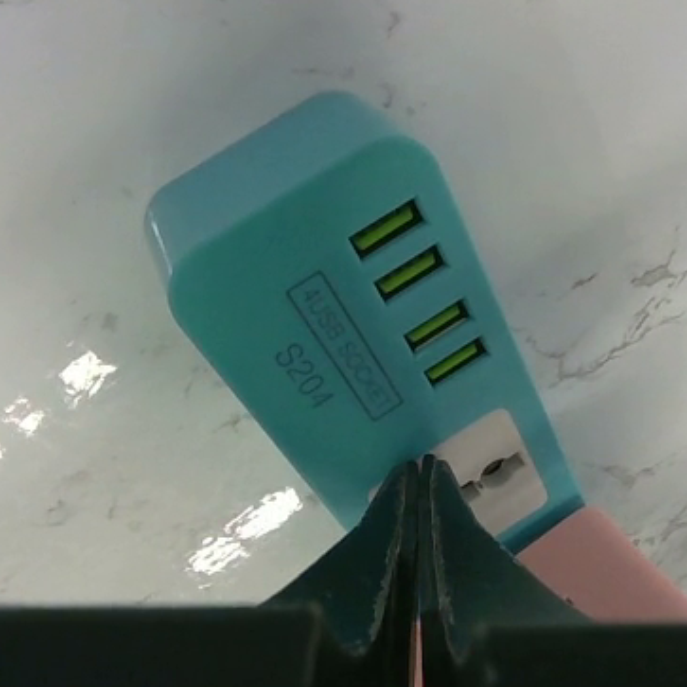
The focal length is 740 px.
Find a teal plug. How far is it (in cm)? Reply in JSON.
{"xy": [328, 286], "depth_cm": 12.2}
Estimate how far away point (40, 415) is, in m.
0.146
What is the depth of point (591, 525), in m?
0.170
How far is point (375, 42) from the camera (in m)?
0.135
